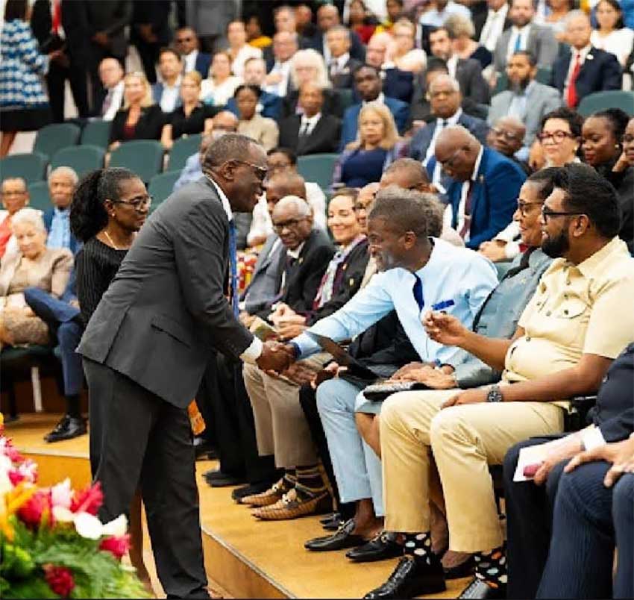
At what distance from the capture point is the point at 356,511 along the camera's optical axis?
7499 mm

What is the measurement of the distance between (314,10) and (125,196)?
1264cm

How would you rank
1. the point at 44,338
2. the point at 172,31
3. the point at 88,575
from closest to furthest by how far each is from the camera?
the point at 88,575 → the point at 44,338 → the point at 172,31

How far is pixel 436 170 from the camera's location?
11.2 meters

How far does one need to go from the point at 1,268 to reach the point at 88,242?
15.1 ft

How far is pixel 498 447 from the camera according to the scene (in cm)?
603

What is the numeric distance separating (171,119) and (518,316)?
9.90 meters

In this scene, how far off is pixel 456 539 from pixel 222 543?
55.0 inches

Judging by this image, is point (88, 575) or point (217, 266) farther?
point (217, 266)

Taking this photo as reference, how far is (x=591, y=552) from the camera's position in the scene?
17.0 feet

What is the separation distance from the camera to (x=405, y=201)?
22.9ft

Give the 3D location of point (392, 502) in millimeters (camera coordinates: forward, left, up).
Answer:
(6425, -218, -582)

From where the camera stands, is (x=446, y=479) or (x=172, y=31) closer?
(x=446, y=479)

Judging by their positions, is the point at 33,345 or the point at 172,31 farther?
the point at 172,31

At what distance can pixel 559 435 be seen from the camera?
19.3ft

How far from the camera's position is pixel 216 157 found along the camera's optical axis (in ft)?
21.5

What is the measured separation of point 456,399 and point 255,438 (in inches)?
101

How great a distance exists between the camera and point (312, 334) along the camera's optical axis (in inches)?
295

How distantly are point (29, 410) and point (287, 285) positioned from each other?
3519 mm

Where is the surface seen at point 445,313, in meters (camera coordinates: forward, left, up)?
(6.43, -0.37, -0.04)

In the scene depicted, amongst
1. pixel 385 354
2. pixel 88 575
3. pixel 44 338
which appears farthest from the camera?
pixel 44 338

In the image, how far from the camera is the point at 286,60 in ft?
55.5

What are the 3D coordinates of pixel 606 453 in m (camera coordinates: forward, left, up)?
(5.33, -0.69, -0.37)
